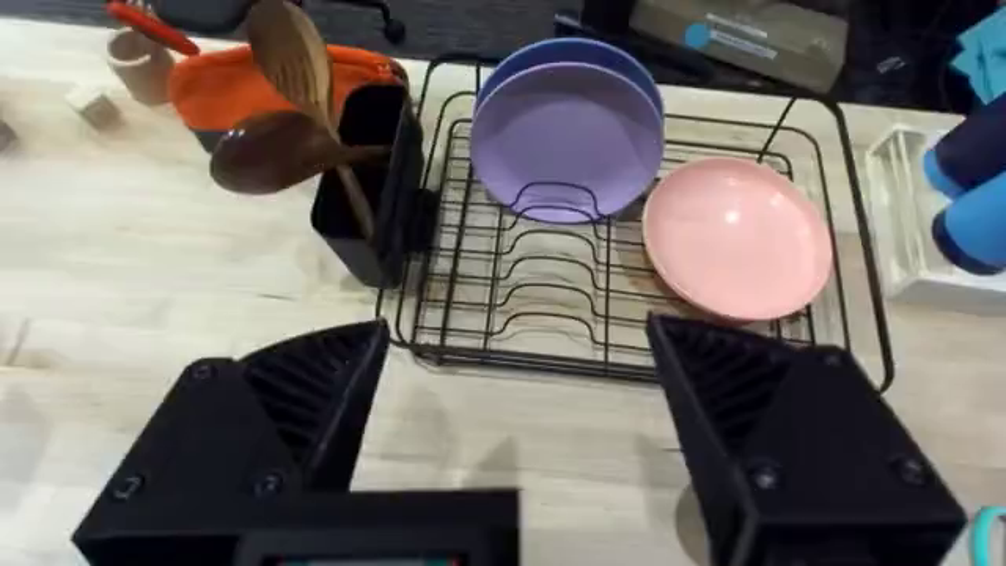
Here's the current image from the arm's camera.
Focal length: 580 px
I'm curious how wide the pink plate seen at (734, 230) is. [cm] 17.2 centimetres.
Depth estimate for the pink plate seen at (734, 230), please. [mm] 565 millimetres.
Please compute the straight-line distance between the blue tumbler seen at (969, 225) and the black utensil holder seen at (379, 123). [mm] 538 millimetres.
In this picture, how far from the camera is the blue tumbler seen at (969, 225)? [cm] 51.1 centimetres.
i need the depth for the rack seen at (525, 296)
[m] 0.555 metres.
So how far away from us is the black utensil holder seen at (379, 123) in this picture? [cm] 53.1 centimetres.
